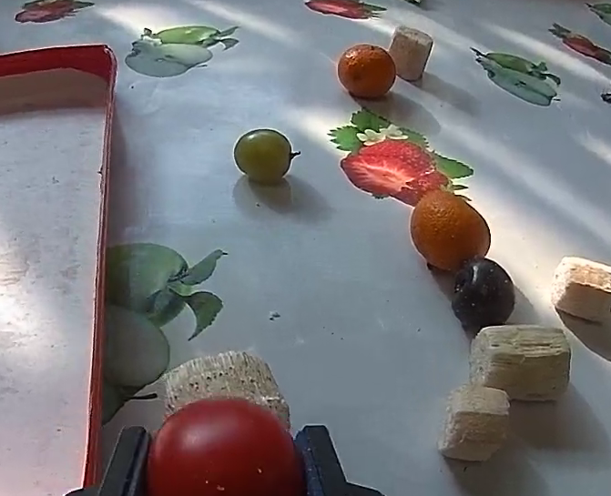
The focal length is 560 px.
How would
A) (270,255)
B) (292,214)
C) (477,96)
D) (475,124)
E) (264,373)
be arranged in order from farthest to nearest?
(477,96) > (475,124) > (292,214) > (270,255) > (264,373)

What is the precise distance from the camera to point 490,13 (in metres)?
0.535

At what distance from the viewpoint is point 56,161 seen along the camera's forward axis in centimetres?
27.3

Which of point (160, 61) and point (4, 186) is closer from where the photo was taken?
point (4, 186)

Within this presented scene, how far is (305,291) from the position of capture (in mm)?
226

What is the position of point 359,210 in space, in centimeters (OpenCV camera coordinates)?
(2.6, -1.8, 26.8)

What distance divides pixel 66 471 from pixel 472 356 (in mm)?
151

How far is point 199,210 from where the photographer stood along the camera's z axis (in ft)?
0.841

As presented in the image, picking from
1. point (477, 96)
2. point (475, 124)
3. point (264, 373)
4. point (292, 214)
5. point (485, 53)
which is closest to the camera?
point (264, 373)

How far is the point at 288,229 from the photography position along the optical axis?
0.252 meters

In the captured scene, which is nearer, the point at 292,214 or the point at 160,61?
the point at 292,214

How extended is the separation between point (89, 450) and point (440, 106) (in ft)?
0.993

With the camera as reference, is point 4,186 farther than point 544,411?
Yes

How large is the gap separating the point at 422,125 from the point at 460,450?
0.219 meters

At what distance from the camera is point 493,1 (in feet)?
1.880

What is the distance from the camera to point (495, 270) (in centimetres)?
21.5

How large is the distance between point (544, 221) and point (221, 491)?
24.2 cm

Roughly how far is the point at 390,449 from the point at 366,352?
40 mm

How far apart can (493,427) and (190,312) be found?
0.119 metres

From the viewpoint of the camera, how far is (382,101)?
1.153 feet

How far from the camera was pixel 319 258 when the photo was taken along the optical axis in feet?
0.791

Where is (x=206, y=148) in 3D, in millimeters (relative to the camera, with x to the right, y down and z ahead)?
(-52, -53, 294)

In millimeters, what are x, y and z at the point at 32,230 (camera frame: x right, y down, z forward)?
(-123, -10, 234)
